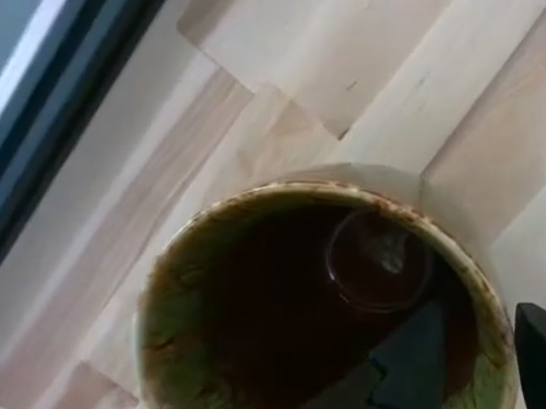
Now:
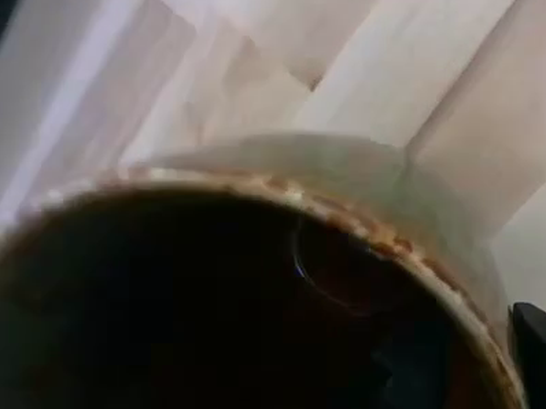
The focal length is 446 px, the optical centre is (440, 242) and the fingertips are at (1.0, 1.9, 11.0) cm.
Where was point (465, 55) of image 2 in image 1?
[466, 105]
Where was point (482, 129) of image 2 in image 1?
[477, 164]
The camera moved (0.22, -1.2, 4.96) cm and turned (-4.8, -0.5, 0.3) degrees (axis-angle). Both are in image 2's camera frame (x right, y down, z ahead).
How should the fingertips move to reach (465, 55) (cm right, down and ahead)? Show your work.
Same point in image 1: (466, 105)
Lens distortion: small
Without the rotation = (466, 105) rotated by (4.8, 0.5, -0.3) degrees = (470, 63)
Disparity in y = 63 - 55 = 8 px, too small to triangulate
Estimated depth ≈ 18.6 cm
Right of the camera = (x - centre x) × depth / focal length = (465 - 440) × 18.6 / 446 = 1.0 cm
Down from the camera = (y - centre y) × depth / focal length = (55 - 242) × 18.6 / 446 = -7.8 cm
Offset = (right, down, depth) - fingertips = (1.0, -7.8, 18.6) - (1.0, 1.9, 11.0) = (0.0, -9.7, 7.6) cm
If I closed now, would that point be between the fingertips? no
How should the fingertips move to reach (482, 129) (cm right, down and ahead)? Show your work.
Same point in image 1: (477, 164)
Lens distortion: small
Without the rotation = (477, 164) rotated by (4.8, 0.5, -0.3) degrees = (481, 125)
Disparity in y = 125 - 129 = -4 px, too small to triangulate
Estimated depth ≈ 19.4 cm
Right of the camera = (x - centre x) × depth / focal length = (482 - 440) × 19.4 / 446 = 1.8 cm
Down from the camera = (y - centre y) × depth / focal length = (129 - 242) × 19.4 / 446 = -4.9 cm
Offset = (right, down, depth) - fingertips = (1.8, -4.9, 19.4) - (1.0, 1.9, 11.0) = (0.8, -6.8, 8.4) cm
If I closed now, would that point be between the fingertips? no
